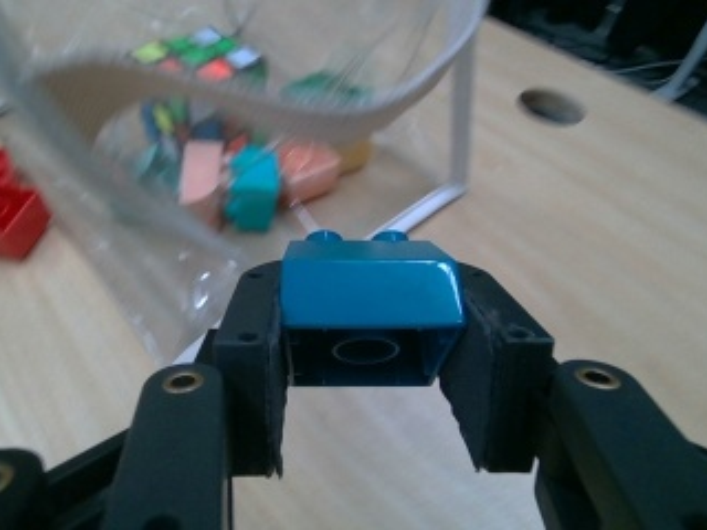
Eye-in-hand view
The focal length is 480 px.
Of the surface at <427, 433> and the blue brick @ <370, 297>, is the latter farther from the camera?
No
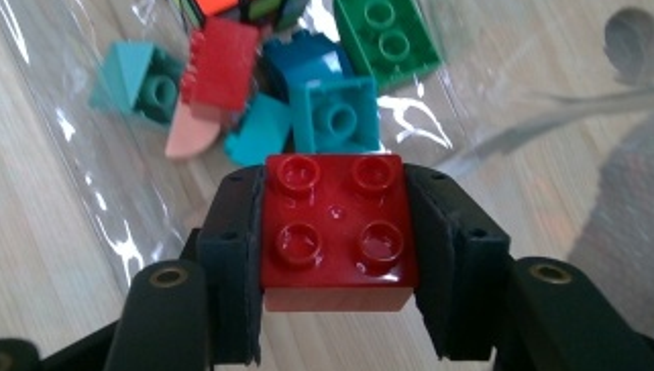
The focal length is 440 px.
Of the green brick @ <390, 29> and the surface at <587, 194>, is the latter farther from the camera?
Yes
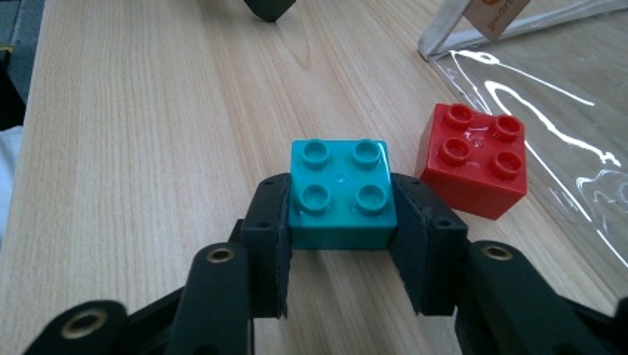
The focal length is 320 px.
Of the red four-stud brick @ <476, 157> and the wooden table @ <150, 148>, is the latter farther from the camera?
Yes
